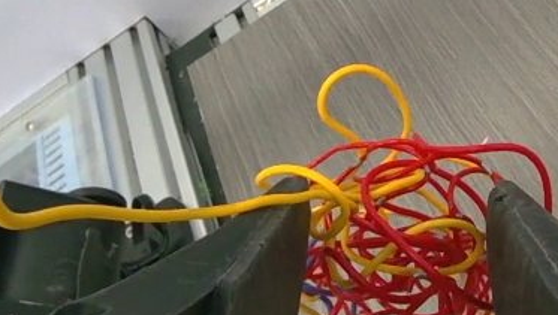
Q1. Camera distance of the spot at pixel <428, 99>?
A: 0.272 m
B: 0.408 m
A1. B

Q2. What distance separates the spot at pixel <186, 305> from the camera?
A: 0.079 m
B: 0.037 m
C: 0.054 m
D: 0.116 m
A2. A

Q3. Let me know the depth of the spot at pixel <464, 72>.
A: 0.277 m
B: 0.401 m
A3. B

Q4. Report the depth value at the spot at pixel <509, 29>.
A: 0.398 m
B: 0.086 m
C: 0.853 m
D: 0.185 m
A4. A

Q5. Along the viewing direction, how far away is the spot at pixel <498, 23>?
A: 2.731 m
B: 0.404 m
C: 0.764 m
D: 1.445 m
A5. B

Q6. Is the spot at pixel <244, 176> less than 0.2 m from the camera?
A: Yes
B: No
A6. B

